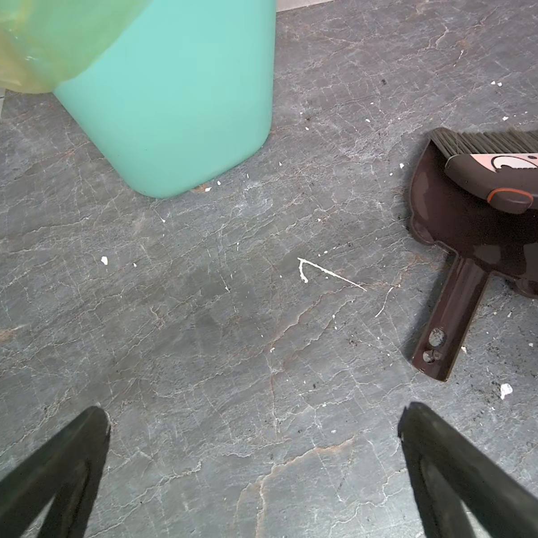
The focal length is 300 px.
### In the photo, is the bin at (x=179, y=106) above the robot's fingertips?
Yes.

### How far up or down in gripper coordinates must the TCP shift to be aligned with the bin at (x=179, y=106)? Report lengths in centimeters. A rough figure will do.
8cm up.

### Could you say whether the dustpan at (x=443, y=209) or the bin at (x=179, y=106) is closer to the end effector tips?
The bin.

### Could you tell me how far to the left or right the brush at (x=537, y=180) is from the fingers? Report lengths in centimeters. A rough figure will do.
25cm right.

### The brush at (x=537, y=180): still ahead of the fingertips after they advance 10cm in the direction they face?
Yes.

